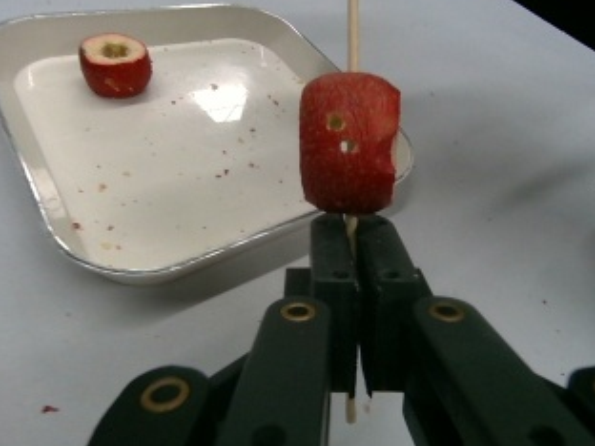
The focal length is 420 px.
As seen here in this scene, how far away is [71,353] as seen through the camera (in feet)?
0.39

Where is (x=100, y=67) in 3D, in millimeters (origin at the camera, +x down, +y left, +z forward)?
(-65, 82, 173)

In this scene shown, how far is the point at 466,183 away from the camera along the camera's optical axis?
0.694 ft

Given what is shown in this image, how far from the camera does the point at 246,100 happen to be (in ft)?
0.69

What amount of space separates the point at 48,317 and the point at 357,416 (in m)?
0.10

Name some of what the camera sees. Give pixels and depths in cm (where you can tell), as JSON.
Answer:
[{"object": "thin wooden skewer", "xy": [353, 33]}, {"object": "small metal tray", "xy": [168, 176], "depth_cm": 16.6}]

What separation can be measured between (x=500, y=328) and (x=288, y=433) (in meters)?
0.14

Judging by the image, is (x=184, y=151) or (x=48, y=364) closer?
(x=48, y=364)

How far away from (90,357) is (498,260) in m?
0.16

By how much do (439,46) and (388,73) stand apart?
0.251 ft

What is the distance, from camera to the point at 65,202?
14.8cm

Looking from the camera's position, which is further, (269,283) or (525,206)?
(525,206)

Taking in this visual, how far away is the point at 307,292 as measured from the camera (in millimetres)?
81

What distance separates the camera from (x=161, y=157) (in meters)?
0.17

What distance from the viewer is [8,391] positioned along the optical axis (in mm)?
111

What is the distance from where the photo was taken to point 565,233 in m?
0.20

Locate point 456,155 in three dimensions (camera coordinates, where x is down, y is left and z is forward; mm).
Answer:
(-37, -88, 226)

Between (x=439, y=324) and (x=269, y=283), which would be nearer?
(x=439, y=324)
